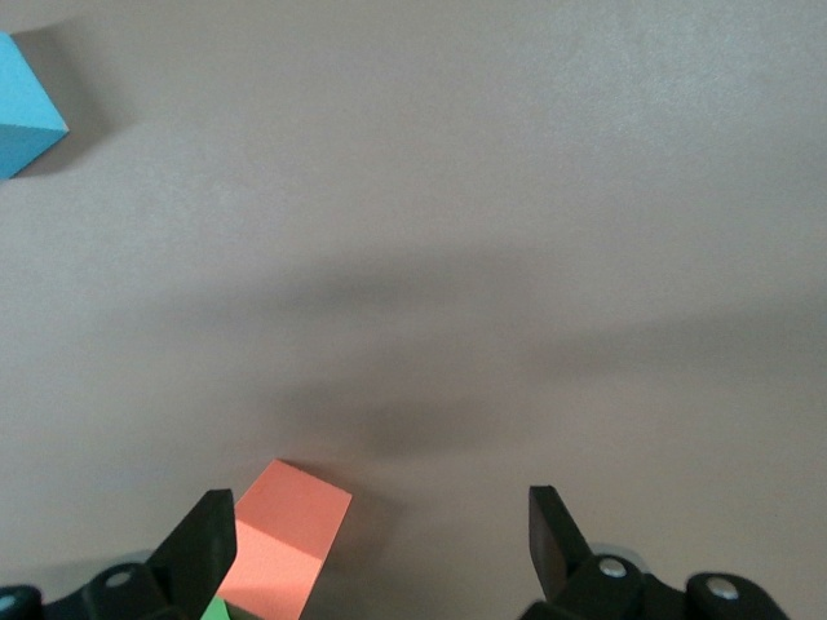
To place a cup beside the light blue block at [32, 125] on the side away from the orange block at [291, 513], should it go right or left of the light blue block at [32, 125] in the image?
Left.
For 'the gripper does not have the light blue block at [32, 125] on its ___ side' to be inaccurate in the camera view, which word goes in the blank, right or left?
Left.
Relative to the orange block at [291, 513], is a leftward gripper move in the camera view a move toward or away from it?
Toward.
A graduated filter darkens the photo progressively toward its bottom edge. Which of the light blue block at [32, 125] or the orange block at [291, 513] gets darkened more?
The orange block.
